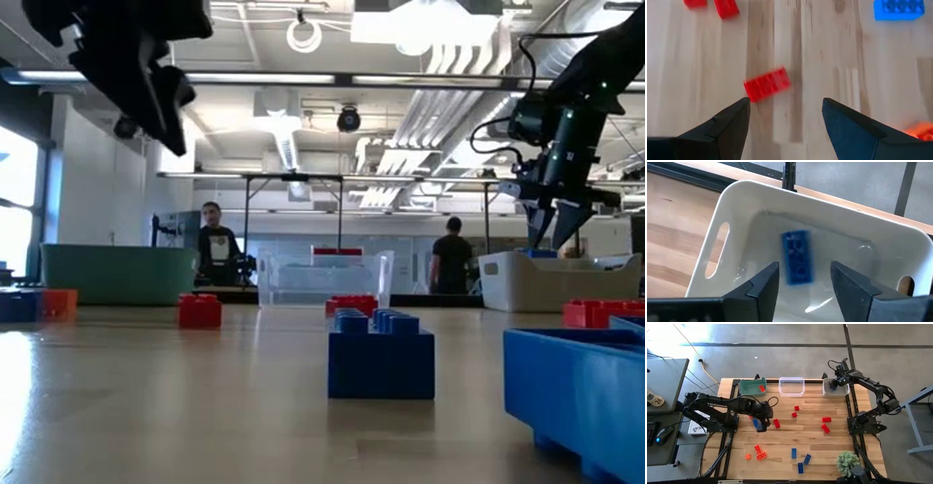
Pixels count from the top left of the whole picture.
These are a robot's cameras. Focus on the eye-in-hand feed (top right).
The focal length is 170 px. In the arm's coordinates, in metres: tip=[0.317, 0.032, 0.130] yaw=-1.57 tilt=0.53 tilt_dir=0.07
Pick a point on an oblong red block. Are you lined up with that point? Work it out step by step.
Oblong red block: pixel (767, 84)
Spot straight below the gripper: (785, 107)
Gap right in the picture ≈ -0.027 m
Gap up in the picture ≈ 0.033 m
Picture right, in the arm's axes = (cos(yaw), sin(yaw)) = (cos(-1.57), sin(-1.57)) = (0.001, -1.000)
Picture up, in the arm's axes = (-sin(yaw), cos(yaw)) = (1.000, 0.001)
Move = gap right * picture right + gap up * picture up = -0.027 * (0.001, -1.000) + 0.033 * (1.000, 0.001) = (0.033, 0.027) m
Goal = tip + move = (0.317, 0.032) + (0.033, 0.027) = (0.350, 0.059) m
Length of the move = sqrt(0.033^2 + 0.027^2) = 0.043 m
Lined up (within 0.02 m)? 0.043 >= 0.02, so no
